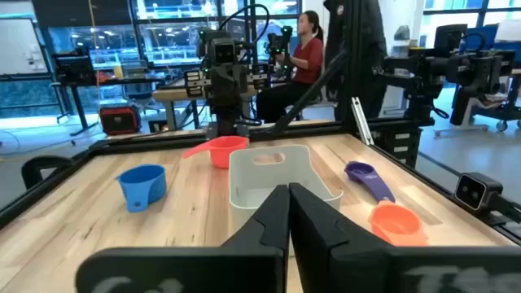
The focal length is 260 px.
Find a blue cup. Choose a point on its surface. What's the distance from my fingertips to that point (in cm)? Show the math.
Where the fingertips would meet: at (287, 195), depth ≈ 11.0 cm
Blue cup: at (143, 192), depth ≈ 43.7 cm
Forward = object depth - fingertip depth = 43.7 - 11.0 = 32.7 cm
Right of the fingertips ≈ -20.8 cm
Down from the fingertips ≈ 5.2 cm
Total distance = sqrt(forward^2 + right^2 + down^2) = sqrt(32.7^2 + (-20.8)^2 + 5.2^2) = 39.1 cm
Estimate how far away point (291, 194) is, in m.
0.093
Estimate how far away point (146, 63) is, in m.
3.802
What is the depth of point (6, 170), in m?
2.776
